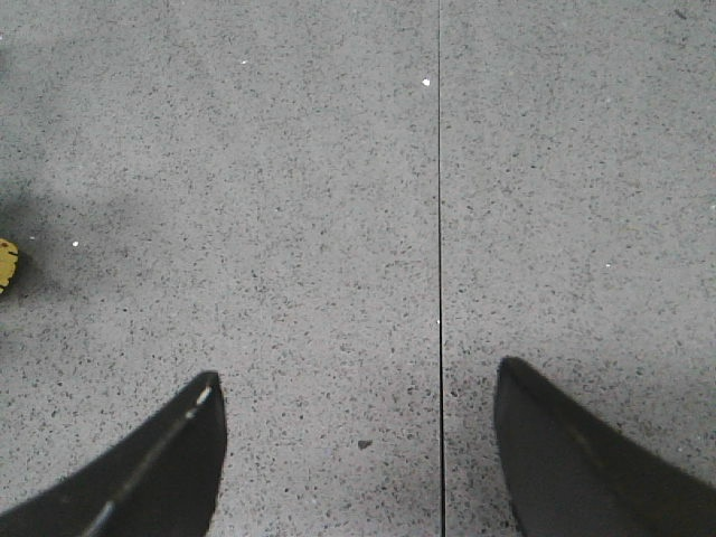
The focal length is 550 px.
How far away from the viewer does the spot at (285, 425) sit? Use cm. Round it. Number only.
31
Please tell me the depth of the spot at (709, 169) as seen from the camera. Use cm. Round it. Number only.
34
What is the depth value of the spot at (502, 442)? Use cm. Round it. Number only.
11
